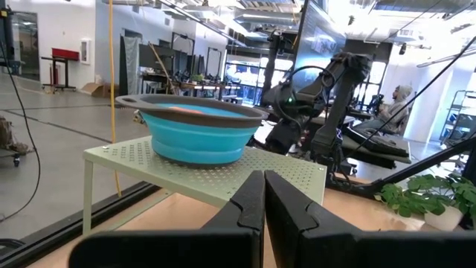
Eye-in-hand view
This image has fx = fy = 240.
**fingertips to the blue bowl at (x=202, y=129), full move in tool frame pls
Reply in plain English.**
Move the gripper 5.6 cm left, 3.5 cm down and 18.0 cm forward.

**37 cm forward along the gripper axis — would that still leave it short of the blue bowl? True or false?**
False.

